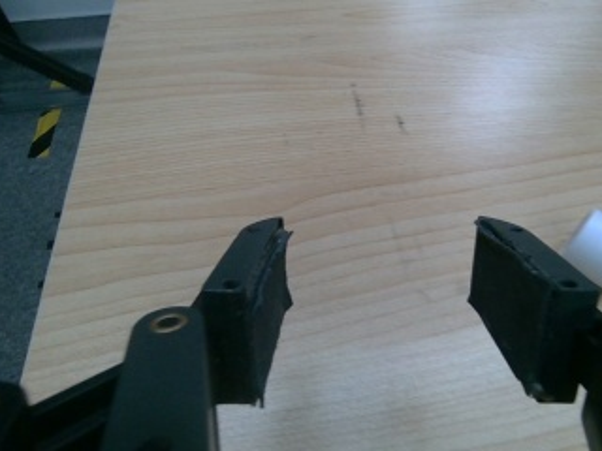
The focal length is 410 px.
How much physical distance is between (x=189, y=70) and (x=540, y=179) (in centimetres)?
21.0

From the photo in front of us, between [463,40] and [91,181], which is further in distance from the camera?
[463,40]

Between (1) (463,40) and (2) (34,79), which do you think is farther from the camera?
(2) (34,79)

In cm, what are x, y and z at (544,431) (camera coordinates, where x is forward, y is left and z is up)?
(13.0, -8.2, -7.0)

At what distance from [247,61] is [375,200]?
0.435 feet

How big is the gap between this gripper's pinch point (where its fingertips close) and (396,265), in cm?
6.2

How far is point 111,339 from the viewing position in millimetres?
159

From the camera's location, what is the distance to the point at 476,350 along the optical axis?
147 mm

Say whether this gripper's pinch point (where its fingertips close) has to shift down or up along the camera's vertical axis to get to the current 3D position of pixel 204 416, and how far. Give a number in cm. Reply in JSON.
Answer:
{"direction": "down", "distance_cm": 1.6}

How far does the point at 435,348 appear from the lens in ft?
0.486

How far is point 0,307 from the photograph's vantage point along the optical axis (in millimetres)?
919

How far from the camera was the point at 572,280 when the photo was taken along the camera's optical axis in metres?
0.068

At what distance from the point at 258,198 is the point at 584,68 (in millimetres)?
223

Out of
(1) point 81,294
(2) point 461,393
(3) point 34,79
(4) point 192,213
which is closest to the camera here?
(2) point 461,393

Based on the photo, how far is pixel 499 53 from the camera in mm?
255

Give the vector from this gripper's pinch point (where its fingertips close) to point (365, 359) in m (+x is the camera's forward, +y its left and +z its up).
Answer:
(0.036, -0.004, -0.042)

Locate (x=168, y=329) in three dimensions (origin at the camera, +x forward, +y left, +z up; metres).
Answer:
(0.068, 0.021, -0.017)

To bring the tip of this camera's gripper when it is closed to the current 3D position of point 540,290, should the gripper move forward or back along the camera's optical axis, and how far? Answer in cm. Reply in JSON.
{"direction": "back", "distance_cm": 4.2}

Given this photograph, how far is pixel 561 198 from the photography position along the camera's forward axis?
185 millimetres

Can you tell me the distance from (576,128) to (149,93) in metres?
0.243

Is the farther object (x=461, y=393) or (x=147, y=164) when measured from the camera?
(x=147, y=164)

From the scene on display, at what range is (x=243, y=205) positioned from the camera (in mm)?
193

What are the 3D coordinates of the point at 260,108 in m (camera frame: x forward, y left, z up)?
(0.232, 0.022, 0.066)

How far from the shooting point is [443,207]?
186mm

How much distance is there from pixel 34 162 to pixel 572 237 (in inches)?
51.81

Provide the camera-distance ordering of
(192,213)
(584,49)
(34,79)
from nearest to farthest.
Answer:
(192,213)
(584,49)
(34,79)

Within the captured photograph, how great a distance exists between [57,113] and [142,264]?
1.332 m
